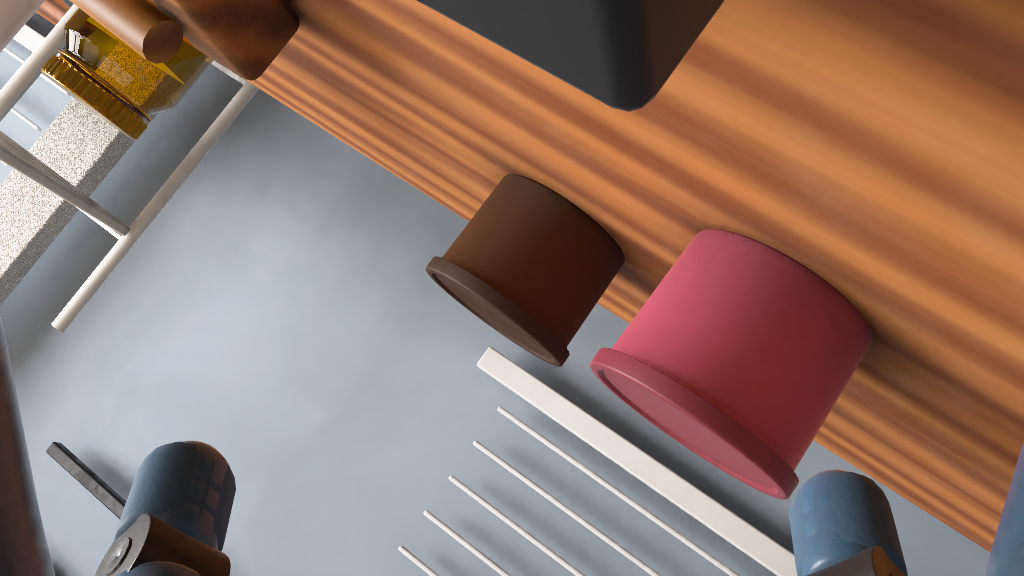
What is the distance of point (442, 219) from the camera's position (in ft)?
7.11

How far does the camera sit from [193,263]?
2.26m

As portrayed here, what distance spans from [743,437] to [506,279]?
18.7cm

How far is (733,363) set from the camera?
37.9 cm

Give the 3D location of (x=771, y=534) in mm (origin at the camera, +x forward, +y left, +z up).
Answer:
(1826, -507, -481)

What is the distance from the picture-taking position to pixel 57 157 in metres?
2.23

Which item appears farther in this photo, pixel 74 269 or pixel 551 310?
pixel 74 269

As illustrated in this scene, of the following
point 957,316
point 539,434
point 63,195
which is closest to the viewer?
point 957,316

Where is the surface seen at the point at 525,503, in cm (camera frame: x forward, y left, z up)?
(193.4, -2.8, -44.6)

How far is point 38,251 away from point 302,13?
1943 mm

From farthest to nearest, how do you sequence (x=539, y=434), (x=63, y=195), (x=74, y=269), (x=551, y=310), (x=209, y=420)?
(x=74, y=269)
(x=209, y=420)
(x=539, y=434)
(x=63, y=195)
(x=551, y=310)

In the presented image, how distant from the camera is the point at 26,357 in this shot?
2265mm

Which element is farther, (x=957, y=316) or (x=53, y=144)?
(x=53, y=144)

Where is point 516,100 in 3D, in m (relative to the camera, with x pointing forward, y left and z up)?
(0.437, -0.002, 0.088)

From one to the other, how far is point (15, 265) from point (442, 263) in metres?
1.98

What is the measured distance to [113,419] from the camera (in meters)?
2.17

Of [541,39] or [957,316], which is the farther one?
[957,316]

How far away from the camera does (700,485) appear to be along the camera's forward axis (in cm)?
187.9

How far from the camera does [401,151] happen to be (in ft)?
2.30

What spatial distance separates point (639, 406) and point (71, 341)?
6.956 feet

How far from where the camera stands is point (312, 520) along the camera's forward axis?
2.01 metres

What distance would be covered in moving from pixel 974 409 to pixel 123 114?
21.08 inches

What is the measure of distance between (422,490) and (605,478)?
38.9cm
